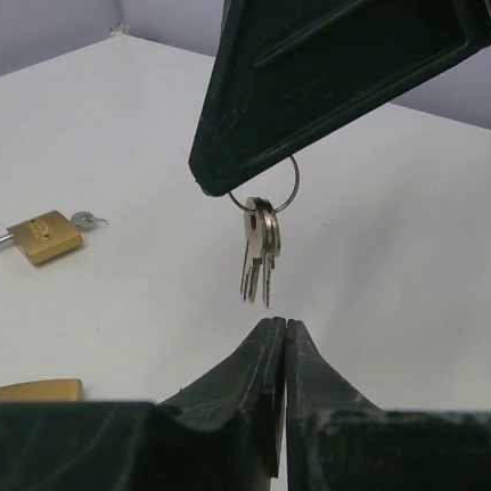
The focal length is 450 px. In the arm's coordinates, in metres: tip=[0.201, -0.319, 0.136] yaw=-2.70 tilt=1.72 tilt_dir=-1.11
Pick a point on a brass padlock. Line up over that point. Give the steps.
Brass padlock: at (47, 236)
Going straight down, the gripper lands at: (269, 485)
Offset right in the picture ≈ -0.182 m
Offset up in the picture ≈ 0.168 m
Picture right, in the arm's axes = (cos(yaw), sin(yaw)) = (cos(-2.70), sin(-2.70)) = (-0.904, -0.427)
Picture up, in the arm's axes = (-sin(yaw), cos(yaw)) = (0.427, -0.904)
Move = offset right × picture right + offset up × picture up = -0.182 × (-0.904, -0.427) + 0.168 × (0.427, -0.904) = (0.236, -0.074) m
New position = tip + move = (0.201, -0.319) + (0.236, -0.074) = (0.437, -0.393) m
Distance to move = √(0.236² + (-0.074)²) = 0.247 m
Lined up before moving (within 0.02 m)? 0.247 ≥ 0.02, so no
